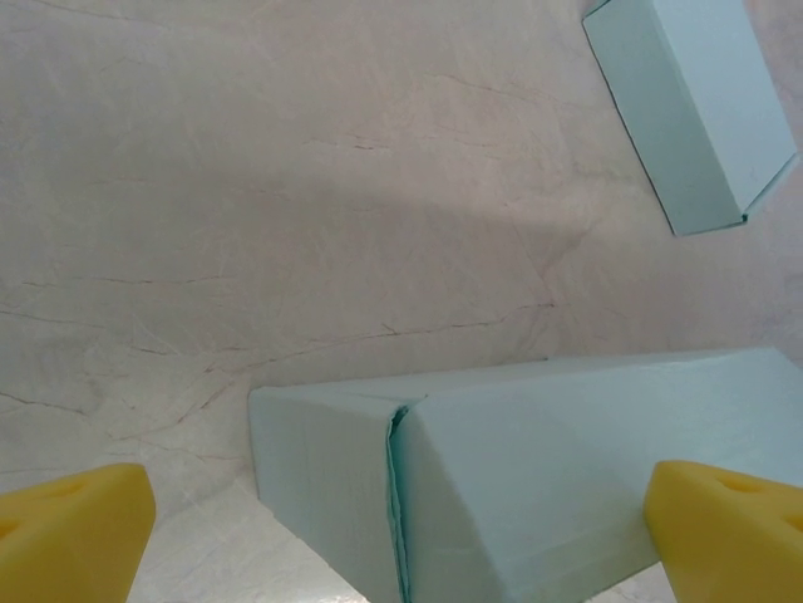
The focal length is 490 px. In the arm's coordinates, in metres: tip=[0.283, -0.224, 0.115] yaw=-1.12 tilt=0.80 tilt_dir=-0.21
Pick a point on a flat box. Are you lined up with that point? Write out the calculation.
Flat box: at (696, 107)
Going straight down, the gripper lands at: (398, 489)
Offset right in the image ~ 0.230 m
Offset up in the image ~ 0.169 m
Image right, in the arm's axes = (cos(yaw), sin(yaw)) = (cos(-1.12), sin(-1.12)) = (0.436, -0.900)
Image up, in the arm's axes = (-sin(yaw), cos(yaw)) = (0.900, 0.436)
Move = offset right * image right + offset up * image up = 0.230 * (0.436, -0.900) + 0.169 * (0.900, 0.436) = (0.252, -0.133) m
Target = tip + move = (0.283, -0.224) + (0.252, -0.133) = (0.535, -0.357) m
Length of the move = sqrt(0.252**2 + (-0.133)**2) = 0.285 m
Lined up (within 0.02 m)? 0.285 >= 0.02, so no
